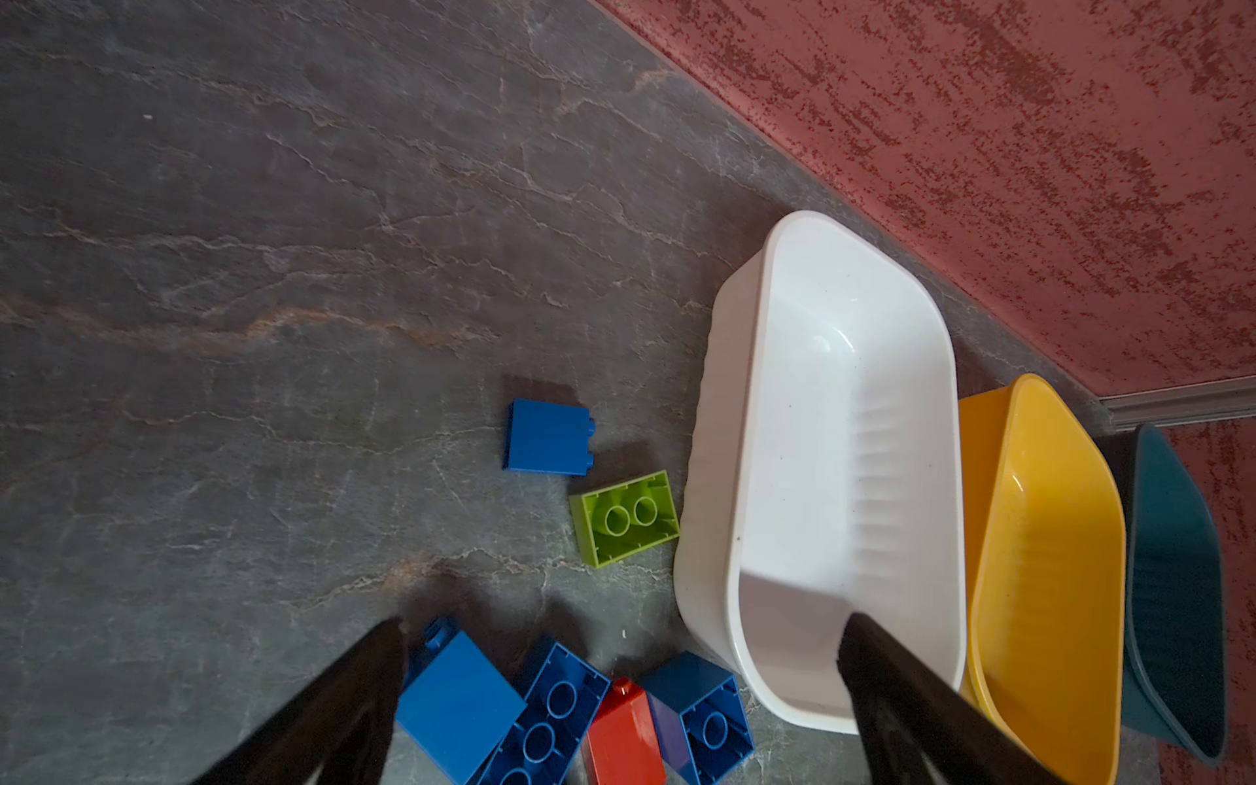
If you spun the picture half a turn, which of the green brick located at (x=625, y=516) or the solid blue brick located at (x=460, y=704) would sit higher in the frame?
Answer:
The solid blue brick
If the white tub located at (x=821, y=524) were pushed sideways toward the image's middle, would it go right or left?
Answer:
Left
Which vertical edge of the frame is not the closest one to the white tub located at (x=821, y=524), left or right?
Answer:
Left
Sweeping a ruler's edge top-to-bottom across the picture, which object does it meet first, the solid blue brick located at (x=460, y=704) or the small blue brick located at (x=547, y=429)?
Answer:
The small blue brick
